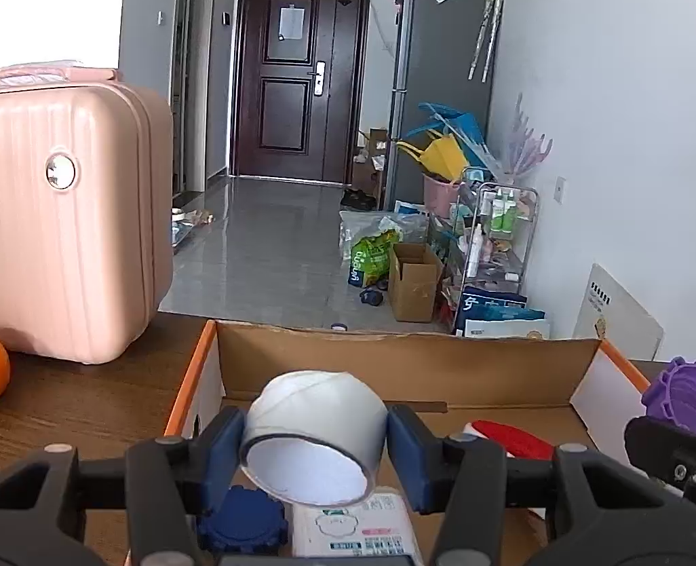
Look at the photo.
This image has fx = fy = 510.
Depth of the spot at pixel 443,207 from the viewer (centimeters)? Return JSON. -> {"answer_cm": 252.9}
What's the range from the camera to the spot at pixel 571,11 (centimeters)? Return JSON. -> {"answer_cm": 155.8}
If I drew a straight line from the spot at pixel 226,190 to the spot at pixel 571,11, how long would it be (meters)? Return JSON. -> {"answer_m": 3.205}
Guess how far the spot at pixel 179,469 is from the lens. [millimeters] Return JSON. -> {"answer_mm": 97}
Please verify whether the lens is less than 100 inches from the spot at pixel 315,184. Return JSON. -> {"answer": false}
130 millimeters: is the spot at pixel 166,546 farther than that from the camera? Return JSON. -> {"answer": false}
